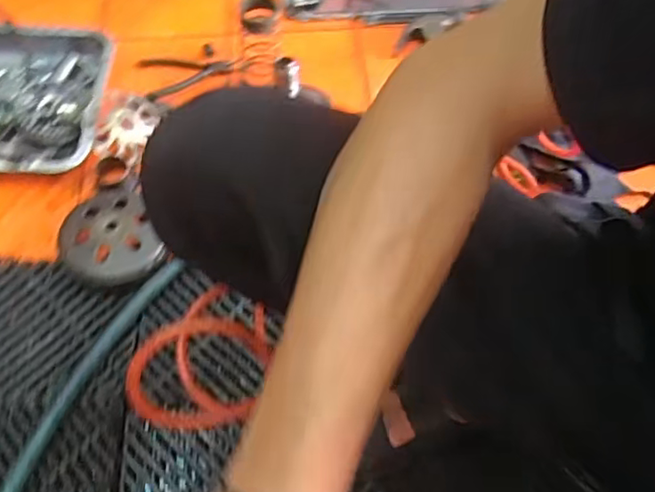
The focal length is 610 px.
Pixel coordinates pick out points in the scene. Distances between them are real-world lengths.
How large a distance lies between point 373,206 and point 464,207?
45 millimetres

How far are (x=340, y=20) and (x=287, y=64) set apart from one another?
0.711 feet

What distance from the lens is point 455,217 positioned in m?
0.29

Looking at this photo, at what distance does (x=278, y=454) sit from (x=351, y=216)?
0.10 metres

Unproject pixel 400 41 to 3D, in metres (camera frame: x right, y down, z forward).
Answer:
(0.108, -0.307, 0.910)

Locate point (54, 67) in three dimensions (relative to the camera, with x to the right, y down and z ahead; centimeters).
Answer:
(-40.6, -26.6, 86.2)

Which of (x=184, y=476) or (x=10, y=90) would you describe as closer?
(x=184, y=476)

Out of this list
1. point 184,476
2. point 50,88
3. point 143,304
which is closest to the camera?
point 184,476

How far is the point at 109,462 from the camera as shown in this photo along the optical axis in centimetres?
60.9

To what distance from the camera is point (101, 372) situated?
662 mm

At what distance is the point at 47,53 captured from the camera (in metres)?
0.85

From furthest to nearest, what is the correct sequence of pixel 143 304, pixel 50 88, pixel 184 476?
pixel 50 88, pixel 143 304, pixel 184 476

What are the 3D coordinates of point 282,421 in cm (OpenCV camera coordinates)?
(-1.9, 6.9, 24.7)

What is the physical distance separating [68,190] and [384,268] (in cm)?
63.0

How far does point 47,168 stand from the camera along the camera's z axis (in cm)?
74.3

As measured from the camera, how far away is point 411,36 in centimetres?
91.0

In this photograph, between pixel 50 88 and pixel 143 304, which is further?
pixel 50 88

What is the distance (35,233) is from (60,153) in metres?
0.11

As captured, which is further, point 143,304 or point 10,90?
point 10,90

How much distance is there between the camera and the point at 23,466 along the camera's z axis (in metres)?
0.59

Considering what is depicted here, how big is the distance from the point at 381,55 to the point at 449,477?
0.58 metres

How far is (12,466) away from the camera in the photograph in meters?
0.60

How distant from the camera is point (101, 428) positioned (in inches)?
24.56
